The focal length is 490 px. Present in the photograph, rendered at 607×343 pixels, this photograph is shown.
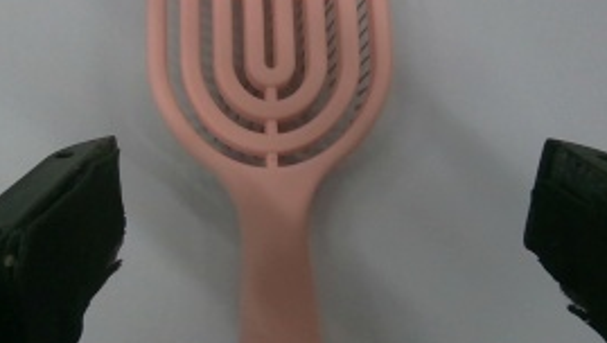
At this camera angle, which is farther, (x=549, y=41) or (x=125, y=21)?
(x=549, y=41)

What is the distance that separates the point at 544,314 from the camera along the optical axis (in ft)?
0.590

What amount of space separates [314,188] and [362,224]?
0.033 meters

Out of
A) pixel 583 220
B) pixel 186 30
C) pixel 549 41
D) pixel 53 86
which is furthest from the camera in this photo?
pixel 549 41

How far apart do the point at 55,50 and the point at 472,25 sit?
0.155 metres

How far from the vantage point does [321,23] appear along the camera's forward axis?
14.5cm

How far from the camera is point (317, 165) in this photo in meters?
0.147

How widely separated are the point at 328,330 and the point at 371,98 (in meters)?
0.078

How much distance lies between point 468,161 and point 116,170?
134 millimetres

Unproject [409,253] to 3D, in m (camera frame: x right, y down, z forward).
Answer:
(0.036, 0.028, 0.174)

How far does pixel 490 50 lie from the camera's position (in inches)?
7.51

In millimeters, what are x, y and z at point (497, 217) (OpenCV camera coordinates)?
(69, 16, 182)

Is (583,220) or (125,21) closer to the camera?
(583,220)

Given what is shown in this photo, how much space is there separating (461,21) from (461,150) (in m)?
0.051

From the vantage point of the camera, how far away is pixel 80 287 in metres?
0.076

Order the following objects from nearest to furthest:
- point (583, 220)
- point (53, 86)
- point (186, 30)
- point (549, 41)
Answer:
1. point (583, 220)
2. point (186, 30)
3. point (53, 86)
4. point (549, 41)

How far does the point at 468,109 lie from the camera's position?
186 mm

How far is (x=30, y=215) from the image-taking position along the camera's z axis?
0.215 ft

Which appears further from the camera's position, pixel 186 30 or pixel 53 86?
pixel 53 86

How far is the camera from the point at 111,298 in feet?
0.510

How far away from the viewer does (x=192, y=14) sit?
0.451 ft

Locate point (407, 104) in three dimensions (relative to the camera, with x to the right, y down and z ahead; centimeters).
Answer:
(3.8, -2.5, 18.2)
